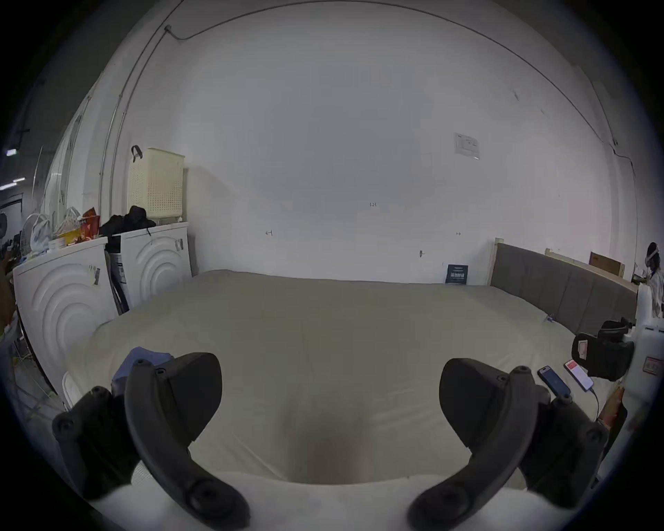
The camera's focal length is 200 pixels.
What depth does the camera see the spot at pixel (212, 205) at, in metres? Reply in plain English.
Measured from the camera, the spot at pixel (212, 205) is 1.026 metres away.
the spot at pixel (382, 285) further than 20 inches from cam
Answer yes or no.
yes
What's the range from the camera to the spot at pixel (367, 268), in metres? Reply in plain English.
The camera sees the spot at pixel (367, 268) at a depth of 1.072 metres.
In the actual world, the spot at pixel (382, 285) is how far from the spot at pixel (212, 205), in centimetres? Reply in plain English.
The spot at pixel (382, 285) and the spot at pixel (212, 205) sit about 108.9 centimetres from each other.
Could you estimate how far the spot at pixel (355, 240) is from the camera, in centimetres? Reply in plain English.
The z-distance from the camera to the spot at pixel (355, 240) is 104.1 centimetres.
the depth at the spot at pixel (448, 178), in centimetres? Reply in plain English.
Looking through the camera, the spot at pixel (448, 178) is about 89.8 centimetres away.
